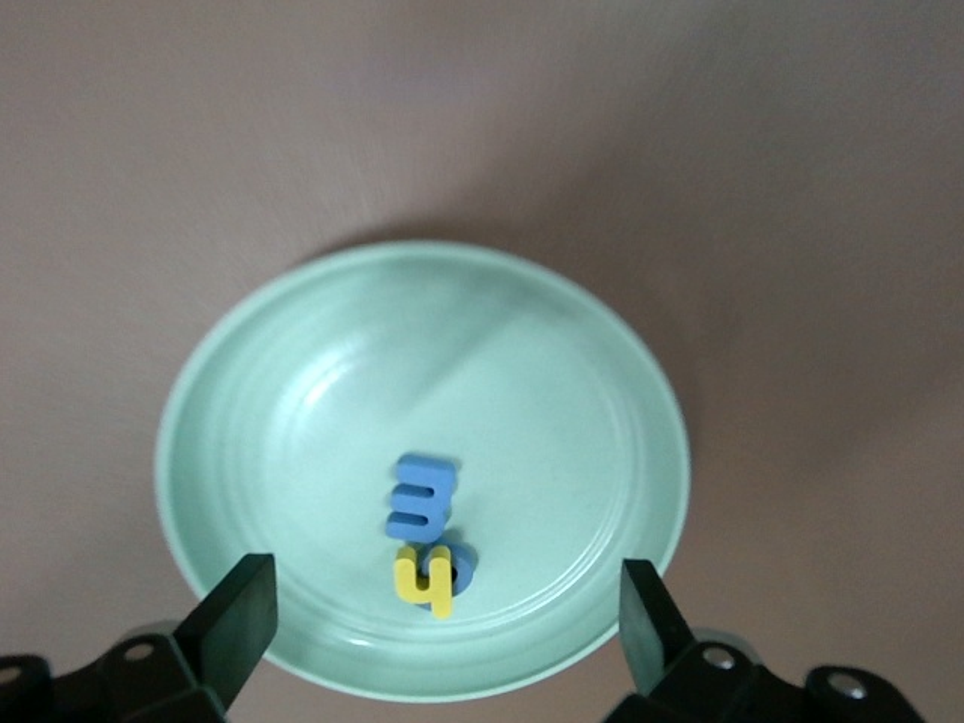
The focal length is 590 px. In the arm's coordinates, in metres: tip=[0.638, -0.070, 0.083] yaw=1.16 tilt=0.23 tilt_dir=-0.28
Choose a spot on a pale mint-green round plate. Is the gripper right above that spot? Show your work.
Pale mint-green round plate: at (457, 353)
Spot straight below the gripper: (455, 461)
Offset right in the picture ≈ 0.002 m
Offset up in the picture ≈ 0.047 m
Picture right, in the arm's axes = (cos(yaw), sin(yaw)) = (cos(1.16), sin(1.16)) = (0.399, 0.917)
Picture up, in the arm's axes = (-sin(yaw), cos(yaw)) = (-0.917, 0.399)
Move = offset right × picture right + offset up × picture up = 0.002 × (0.399, 0.917) + 0.047 × (-0.917, 0.399) = (-0.042, 0.021) m
Goal = tip + move = (0.638, -0.070) + (-0.042, 0.021) = (0.596, -0.049) m
Length of the move = √((-0.042)² + 0.021²) = 0.047 m
Lined up (within 0.02 m)? 0.047 ≥ 0.02, so no
